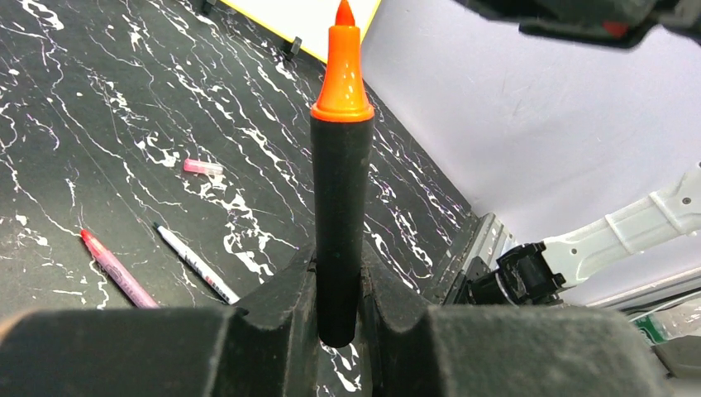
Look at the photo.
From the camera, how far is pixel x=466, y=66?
0.716 m.

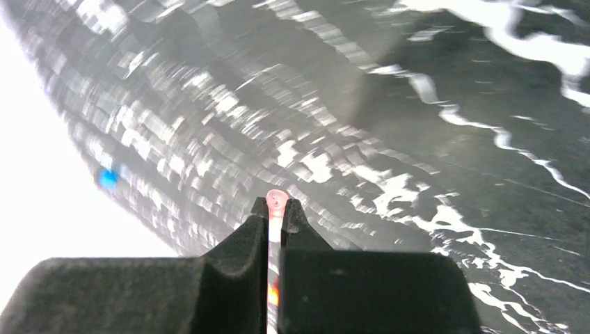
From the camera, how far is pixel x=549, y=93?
0.107 m.

